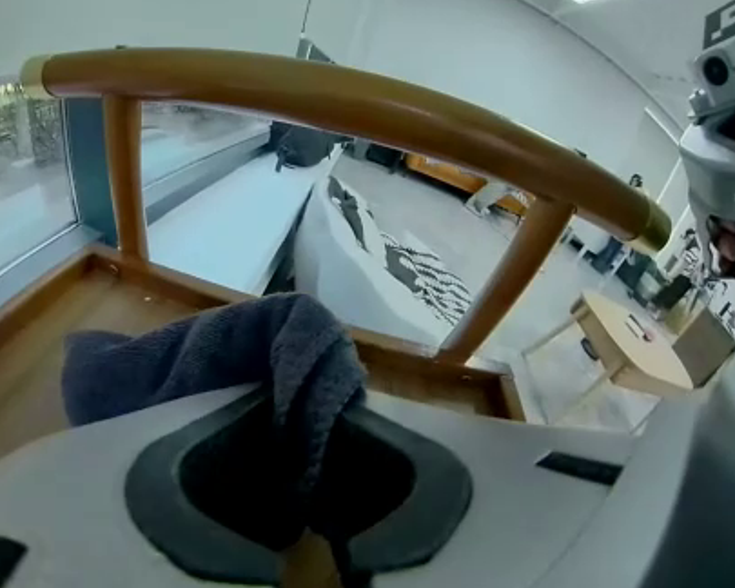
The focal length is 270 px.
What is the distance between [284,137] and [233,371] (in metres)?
1.161

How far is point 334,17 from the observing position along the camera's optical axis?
1.071 meters

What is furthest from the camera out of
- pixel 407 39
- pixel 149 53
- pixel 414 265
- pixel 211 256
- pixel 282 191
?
pixel 407 39

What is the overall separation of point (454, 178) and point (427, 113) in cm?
349.8

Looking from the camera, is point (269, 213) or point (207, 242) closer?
point (207, 242)

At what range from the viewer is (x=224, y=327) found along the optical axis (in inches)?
4.04

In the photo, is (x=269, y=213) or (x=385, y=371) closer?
(x=385, y=371)

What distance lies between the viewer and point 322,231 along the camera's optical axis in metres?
0.811

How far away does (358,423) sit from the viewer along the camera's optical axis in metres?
0.085

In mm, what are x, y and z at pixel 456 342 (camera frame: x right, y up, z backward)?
(56, -30, -179)

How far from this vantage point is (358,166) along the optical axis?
2.930m

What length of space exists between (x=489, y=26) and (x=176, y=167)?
3.958m

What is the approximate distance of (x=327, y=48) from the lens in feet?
3.945

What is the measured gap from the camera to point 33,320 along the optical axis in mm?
83

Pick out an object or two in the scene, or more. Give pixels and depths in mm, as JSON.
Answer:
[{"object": "cloth", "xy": [215, 349], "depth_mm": 100}]

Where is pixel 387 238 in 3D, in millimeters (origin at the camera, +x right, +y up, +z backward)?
(104, 270, -1362)

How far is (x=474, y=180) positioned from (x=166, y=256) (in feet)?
11.293

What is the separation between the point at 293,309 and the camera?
0.350 ft
